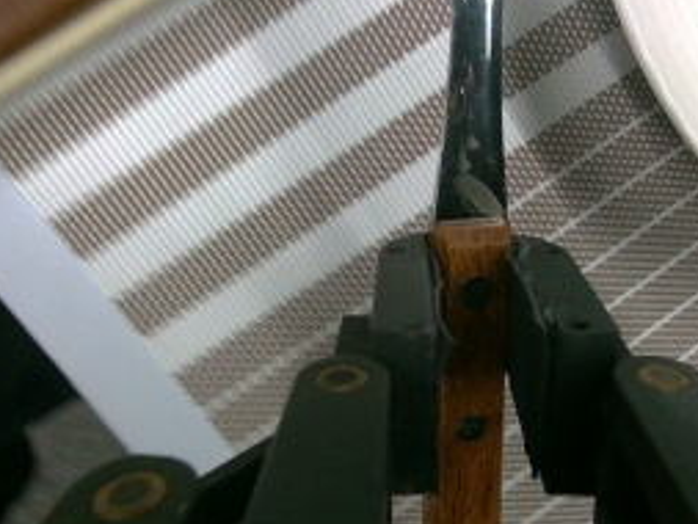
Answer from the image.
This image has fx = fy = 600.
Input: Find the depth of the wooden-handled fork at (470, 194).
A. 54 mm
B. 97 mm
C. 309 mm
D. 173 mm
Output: B. 97 mm
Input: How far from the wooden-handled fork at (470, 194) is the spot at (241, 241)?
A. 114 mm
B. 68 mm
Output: B. 68 mm
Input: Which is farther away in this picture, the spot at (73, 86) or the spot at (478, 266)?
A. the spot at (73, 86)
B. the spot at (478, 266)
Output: A. the spot at (73, 86)
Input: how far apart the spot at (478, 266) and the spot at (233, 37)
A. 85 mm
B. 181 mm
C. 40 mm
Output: A. 85 mm
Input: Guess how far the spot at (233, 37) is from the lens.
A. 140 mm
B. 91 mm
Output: A. 140 mm
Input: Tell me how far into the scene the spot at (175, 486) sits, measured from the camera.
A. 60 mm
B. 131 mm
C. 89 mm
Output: A. 60 mm
